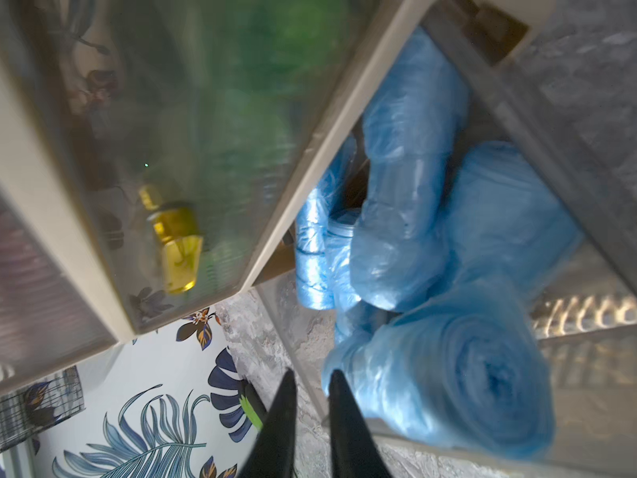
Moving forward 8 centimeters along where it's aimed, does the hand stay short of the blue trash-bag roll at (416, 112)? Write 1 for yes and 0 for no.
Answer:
0
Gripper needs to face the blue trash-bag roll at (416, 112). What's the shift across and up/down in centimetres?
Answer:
Right 3.5 centimeters, up 8.2 centimeters
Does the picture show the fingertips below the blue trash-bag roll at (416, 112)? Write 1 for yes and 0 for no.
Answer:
1
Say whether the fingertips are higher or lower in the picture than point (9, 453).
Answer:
Higher
